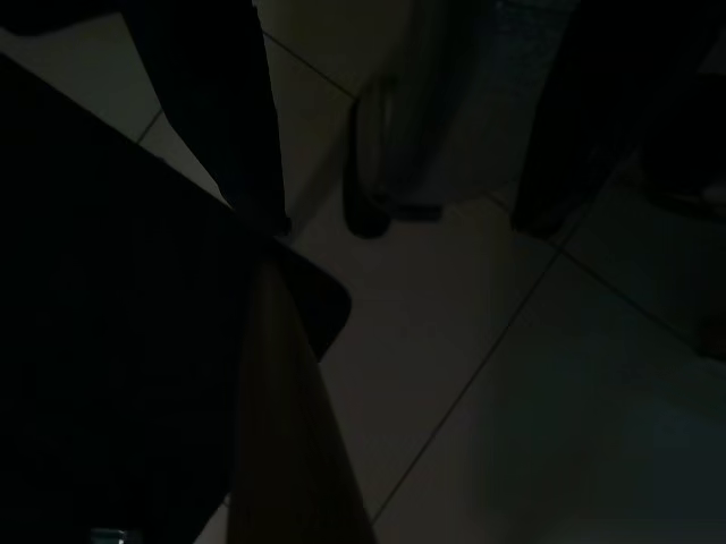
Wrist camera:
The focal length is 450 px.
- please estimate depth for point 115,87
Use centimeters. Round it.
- About 62 centimeters
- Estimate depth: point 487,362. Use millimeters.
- About 661 millimeters
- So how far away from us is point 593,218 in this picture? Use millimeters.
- About 651 millimeters
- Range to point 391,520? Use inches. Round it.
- About 27 inches
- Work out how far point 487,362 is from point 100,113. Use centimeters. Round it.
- About 65 centimeters
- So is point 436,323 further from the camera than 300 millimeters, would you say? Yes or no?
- Yes
